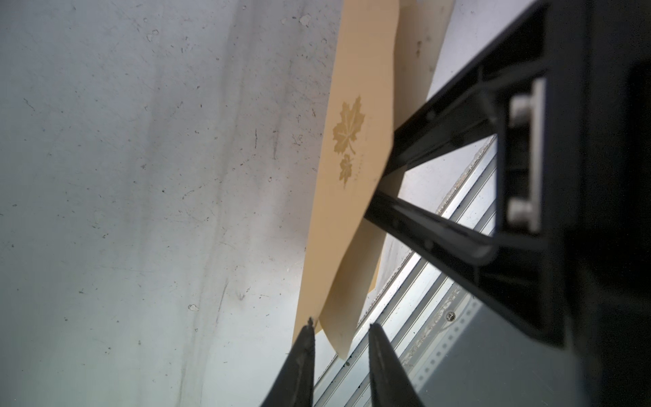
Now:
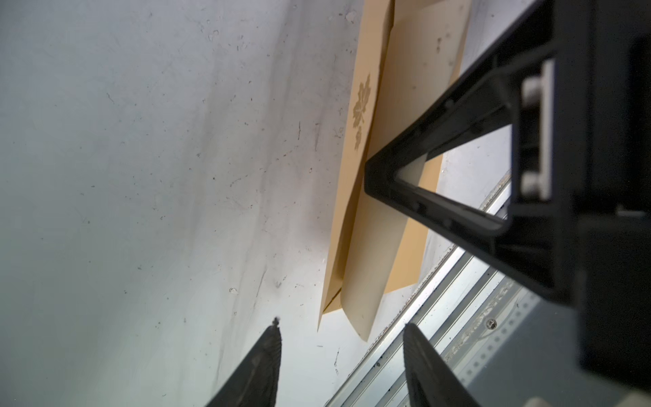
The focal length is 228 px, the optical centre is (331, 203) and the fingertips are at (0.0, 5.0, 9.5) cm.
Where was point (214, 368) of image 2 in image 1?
[177, 388]
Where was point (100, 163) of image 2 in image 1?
[22, 179]
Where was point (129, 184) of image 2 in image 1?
[61, 201]
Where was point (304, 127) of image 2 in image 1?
[261, 135]
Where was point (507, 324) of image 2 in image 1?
[465, 315]
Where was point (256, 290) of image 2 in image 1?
[217, 304]
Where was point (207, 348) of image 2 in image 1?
[167, 368]
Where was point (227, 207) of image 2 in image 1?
[180, 221]
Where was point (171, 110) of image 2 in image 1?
[107, 118]
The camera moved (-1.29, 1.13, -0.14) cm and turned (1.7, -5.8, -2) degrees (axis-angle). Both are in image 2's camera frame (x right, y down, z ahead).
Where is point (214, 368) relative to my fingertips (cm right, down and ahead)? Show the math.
Same point in image 1: (177, 388)
Lens distortion: small
Without the rotation = (177, 388) rotated by (-1.7, 5.8, 2) degrees = (199, 383)
Parallax in x = 199 − 214 = -15 px
Pixels from centre = 199 − 331 = -132 px
Depth = (focal length × move right − pixels from centre × move ahead) ÷ parallax = (228 × (-1.29) − (-132) × (-0.14)) ÷ (-15) = (-294.12 − 18.48) ÷ (-15) = -312.6 ÷ (-15) = 20.8 cm
Right of the camera ≈ -10.7 cm
Down from the camera ≈ 14.2 cm
From the fingertips = (right, down, depth) − fingertips = (-10.7, 14.2, 20.8) − (0.0, 5.0, 9.5) = (-10.7, 9.2, 11.3) cm
Between the fingers? no
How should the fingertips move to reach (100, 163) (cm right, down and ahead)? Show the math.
Same point in image 1: (22, 179)
Lens distortion: small
Without the rotation = (22, 179) rotated by (-1.7, 5.8, 2) degrees = (81, 179)
Parallax in x = 81 − 100 = -19 px
Pixels from centre = 81 − 331 = -250 px
Depth = (focal length × move right − pixels from centre × move ahead) ÷ parallax = (228 × (-1.29) − (-250) × (-0.14)) ÷ (-19) = (-294.12 − 35) ÷ (-19) = -329.12 ÷ (-19) = 17.3 cm
Right of the camera ≈ -17.6 cm
Down from the camera ≈ -2.8 cm
From the fingertips = (right, down, depth) − fingertips = (-17.6, -2.8, 17.3) − (0.0, 5.0, 9.5) = (-17.6, -7.8, 7.8) cm
Between the fingers? no
